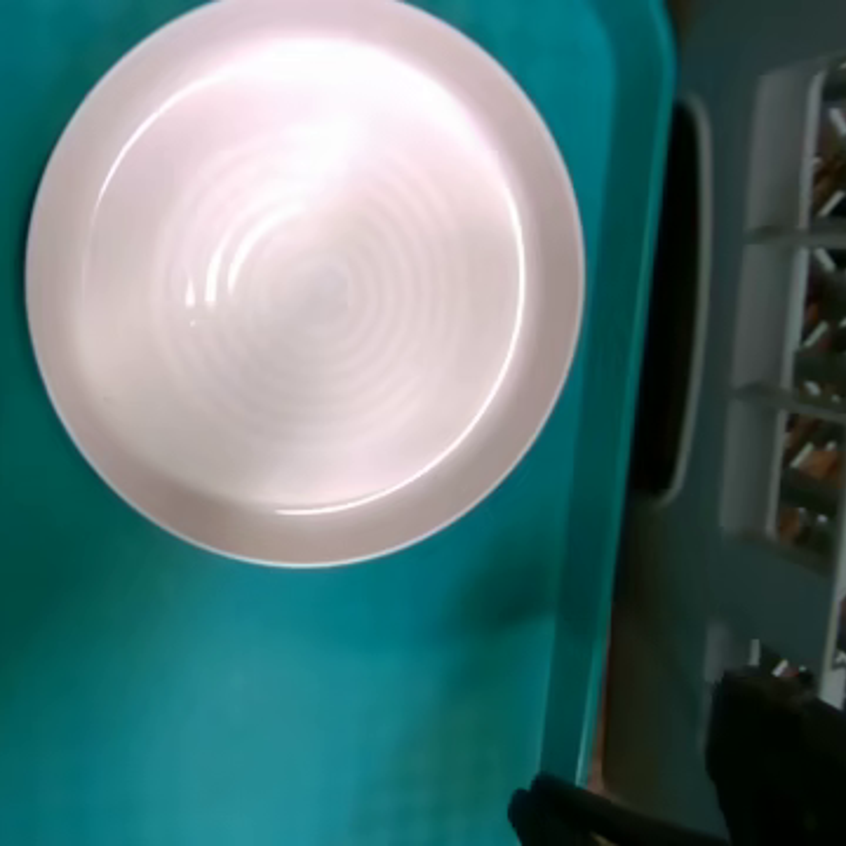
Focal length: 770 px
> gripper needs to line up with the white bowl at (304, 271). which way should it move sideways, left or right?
left
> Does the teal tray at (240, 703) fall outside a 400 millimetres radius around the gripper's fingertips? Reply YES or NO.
NO
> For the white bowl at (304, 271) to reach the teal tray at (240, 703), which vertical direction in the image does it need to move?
down
